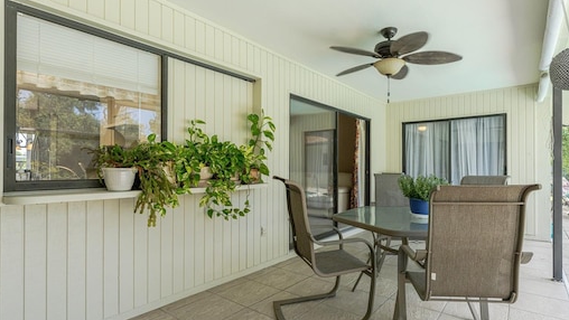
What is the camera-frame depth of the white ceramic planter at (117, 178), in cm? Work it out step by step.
Opposite edges: (102, 171), (137, 171)
Actual size across the line of sight ≈ 24.8 cm
Size in the image = 137 - 102 = 35 px
Focal length ≈ 290 px
Distance from the camera = focal length * actual size / size in the image = 290 * 24.8 / 35 = 205.5 cm
